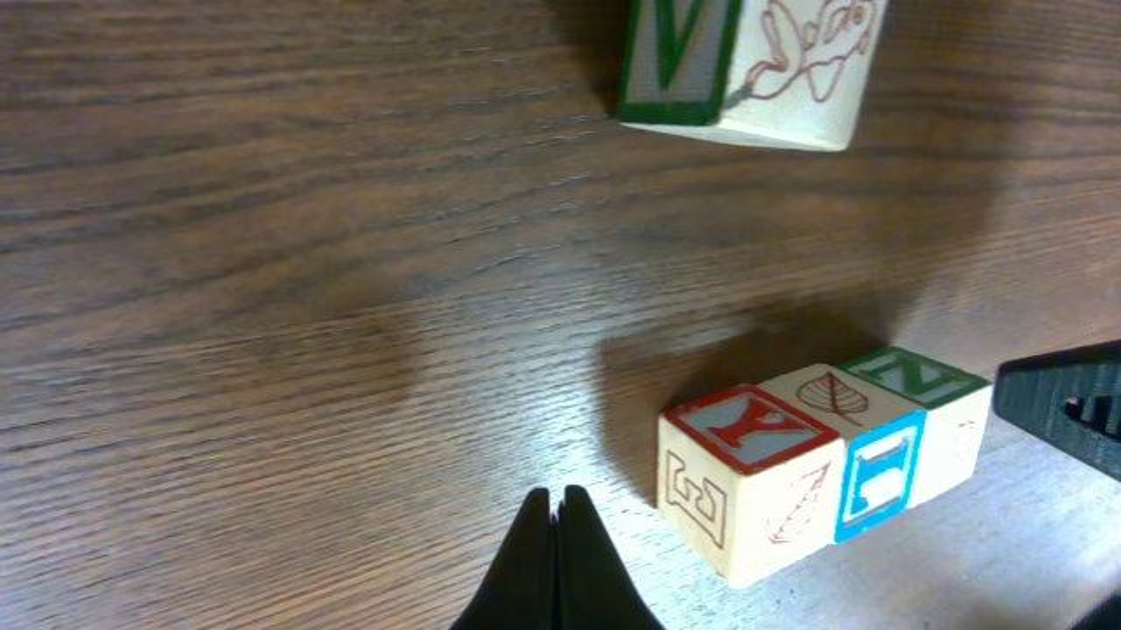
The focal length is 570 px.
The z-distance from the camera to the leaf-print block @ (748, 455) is 12.4 centimetres.
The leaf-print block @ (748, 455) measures 4.2 centimetres across.
